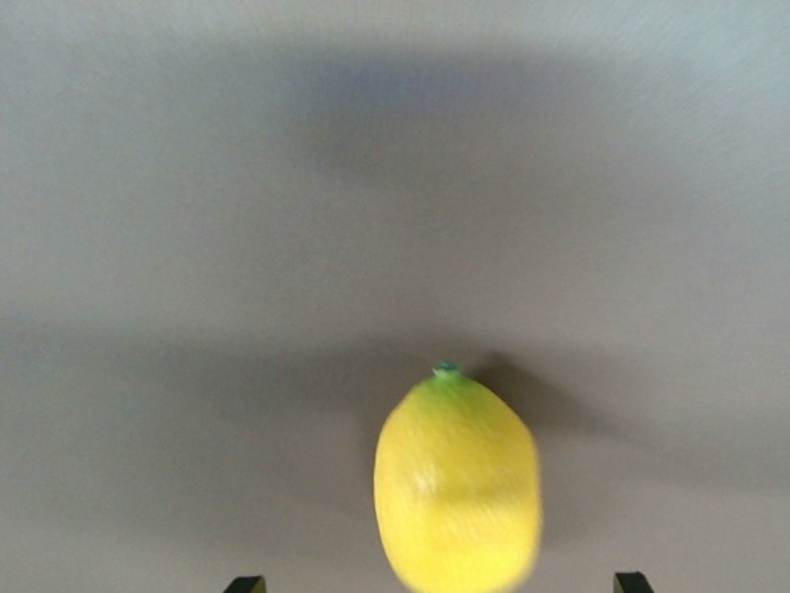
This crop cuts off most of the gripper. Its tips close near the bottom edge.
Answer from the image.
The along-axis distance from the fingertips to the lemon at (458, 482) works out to 1.1 in.
